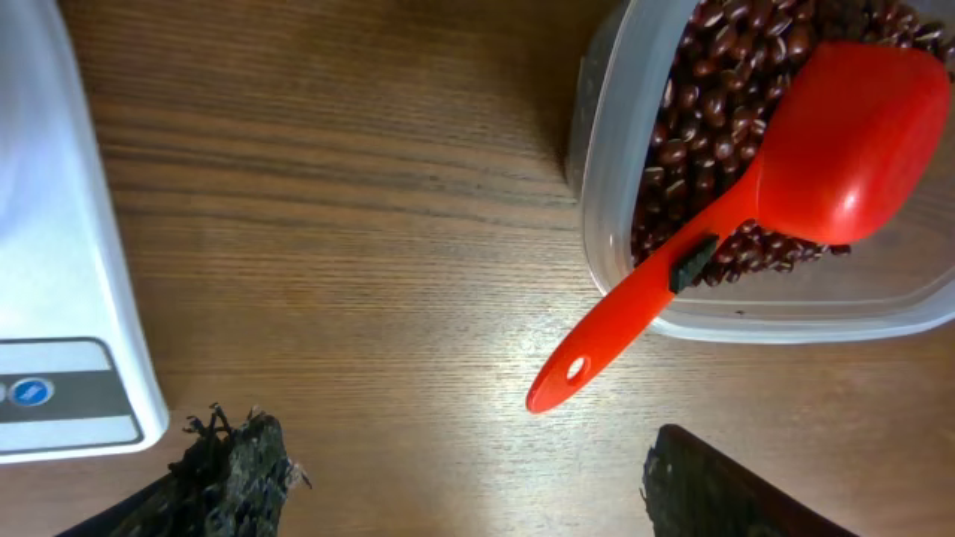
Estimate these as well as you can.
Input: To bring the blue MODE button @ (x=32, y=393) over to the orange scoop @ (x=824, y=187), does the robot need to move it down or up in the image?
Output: up
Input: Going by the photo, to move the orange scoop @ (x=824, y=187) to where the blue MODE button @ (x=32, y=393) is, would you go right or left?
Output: left
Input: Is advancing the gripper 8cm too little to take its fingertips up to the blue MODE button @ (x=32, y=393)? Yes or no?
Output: no
